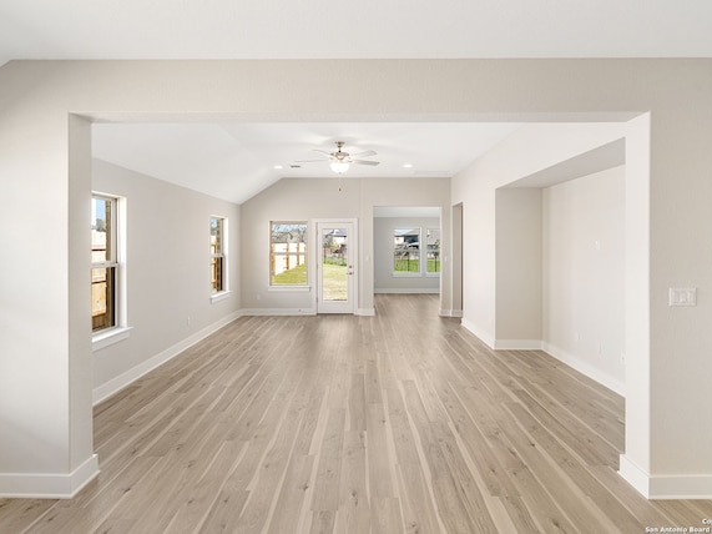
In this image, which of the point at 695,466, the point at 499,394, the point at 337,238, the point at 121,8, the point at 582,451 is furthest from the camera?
the point at 337,238

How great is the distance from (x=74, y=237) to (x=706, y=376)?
381 centimetres

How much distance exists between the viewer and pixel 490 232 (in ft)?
20.0

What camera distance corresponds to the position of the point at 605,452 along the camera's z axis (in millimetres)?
2943

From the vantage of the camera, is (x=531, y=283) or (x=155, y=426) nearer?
(x=155, y=426)

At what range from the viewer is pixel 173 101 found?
2521mm

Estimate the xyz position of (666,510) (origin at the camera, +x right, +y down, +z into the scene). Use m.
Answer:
(1.70, 1.33, 2.32)

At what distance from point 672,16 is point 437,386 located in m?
3.45

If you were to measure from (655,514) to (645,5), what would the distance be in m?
2.58

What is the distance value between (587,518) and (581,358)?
2.94 metres

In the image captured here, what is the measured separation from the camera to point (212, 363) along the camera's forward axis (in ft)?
17.4

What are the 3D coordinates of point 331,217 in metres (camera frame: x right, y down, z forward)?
(-0.53, -1.06, 9.12)

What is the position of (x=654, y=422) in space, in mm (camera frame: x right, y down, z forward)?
(1733, 902, 2459)

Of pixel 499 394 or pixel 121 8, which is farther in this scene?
pixel 499 394

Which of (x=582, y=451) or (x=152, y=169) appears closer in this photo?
(x=582, y=451)

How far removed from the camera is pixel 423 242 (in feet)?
45.1

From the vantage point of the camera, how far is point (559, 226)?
17.6 ft

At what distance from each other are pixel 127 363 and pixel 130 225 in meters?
1.48

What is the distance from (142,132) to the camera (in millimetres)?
3998

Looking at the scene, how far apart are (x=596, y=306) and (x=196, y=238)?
17.9 feet

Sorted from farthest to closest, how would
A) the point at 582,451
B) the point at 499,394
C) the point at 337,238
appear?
the point at 337,238 → the point at 499,394 → the point at 582,451

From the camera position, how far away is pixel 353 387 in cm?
436

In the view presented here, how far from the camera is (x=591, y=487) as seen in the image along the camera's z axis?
2.52 metres
